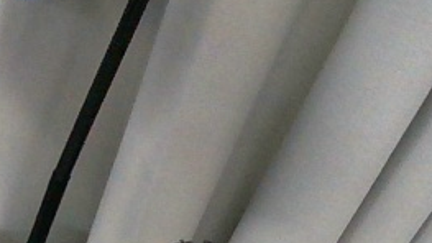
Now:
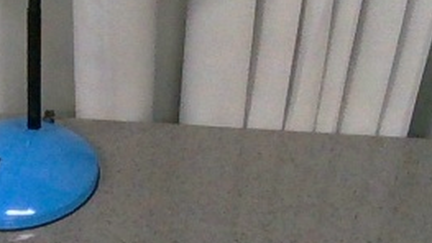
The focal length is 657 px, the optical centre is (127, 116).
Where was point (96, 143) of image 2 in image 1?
out of view
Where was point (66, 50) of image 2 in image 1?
[93, 195]
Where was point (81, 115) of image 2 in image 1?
out of view
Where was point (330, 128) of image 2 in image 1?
out of view
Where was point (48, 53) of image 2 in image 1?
[72, 190]
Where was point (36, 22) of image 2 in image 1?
[59, 191]
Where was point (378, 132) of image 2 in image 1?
out of view
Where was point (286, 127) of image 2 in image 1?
out of view
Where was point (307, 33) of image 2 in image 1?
out of view
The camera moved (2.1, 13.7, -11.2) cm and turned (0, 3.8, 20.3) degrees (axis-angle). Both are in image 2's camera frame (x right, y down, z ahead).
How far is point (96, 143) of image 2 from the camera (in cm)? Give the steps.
Match in image 1: out of view, so can't triangulate
Depth by eye ≈ 59.9 cm
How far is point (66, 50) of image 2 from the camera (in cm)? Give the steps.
Match in image 1: (93, 195)
Lens distortion: small
With the camera's turn undone = (93, 195) rotated by (0, -3.8, -20.3) degrees = (80, 210)
Parallax in y = 210 − 50 = 160 px
Pixels from centre = 210 − 116 = 94 px
Depth = (focal length × move down − pixels from centre × move ahead) ÷ parallax = (657 × 13.7 − 94 × (-11.2)) ÷ 160 = (9000.9 − (-1052.8)) ÷ 160 = 10053.7 ÷ 160 = 62.8 cm
